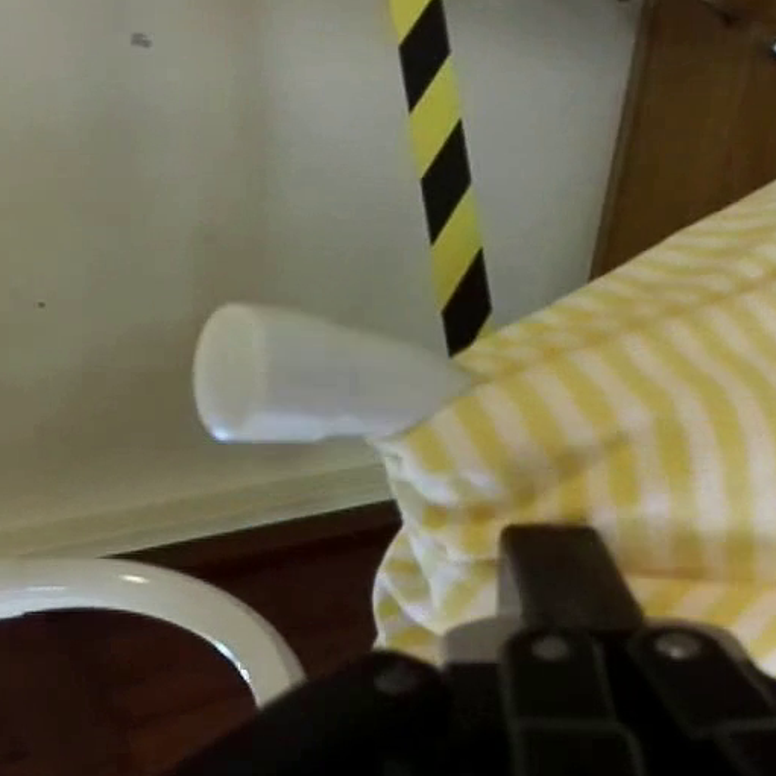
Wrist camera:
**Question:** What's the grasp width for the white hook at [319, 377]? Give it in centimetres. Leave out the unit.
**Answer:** 1.6

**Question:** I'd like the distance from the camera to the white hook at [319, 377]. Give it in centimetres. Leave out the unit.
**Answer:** 15.1

